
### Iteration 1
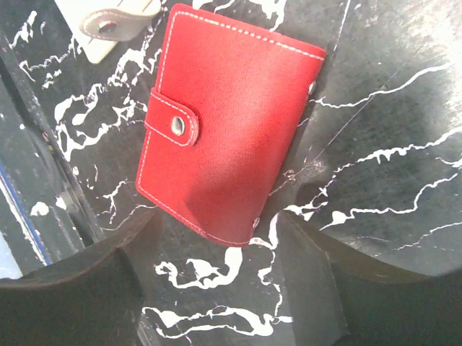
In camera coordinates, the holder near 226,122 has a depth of 146 mm.
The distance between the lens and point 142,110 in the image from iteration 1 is 196 mm.

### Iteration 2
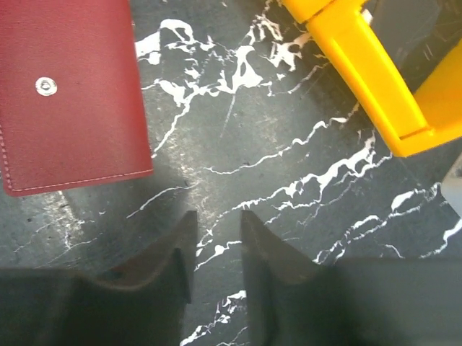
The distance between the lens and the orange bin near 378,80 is 202 mm.
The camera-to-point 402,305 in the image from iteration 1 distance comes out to 50 mm.
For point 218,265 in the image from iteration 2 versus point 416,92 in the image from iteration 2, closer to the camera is point 218,265 in the image from iteration 2.
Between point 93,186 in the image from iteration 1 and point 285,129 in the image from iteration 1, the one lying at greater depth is point 93,186 in the image from iteration 1.
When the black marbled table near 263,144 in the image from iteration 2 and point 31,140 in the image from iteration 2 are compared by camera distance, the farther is the black marbled table near 263,144 in the image from iteration 2.
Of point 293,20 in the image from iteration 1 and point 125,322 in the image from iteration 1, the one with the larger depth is point 293,20 in the image from iteration 1.
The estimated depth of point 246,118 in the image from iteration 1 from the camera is 141 mm.
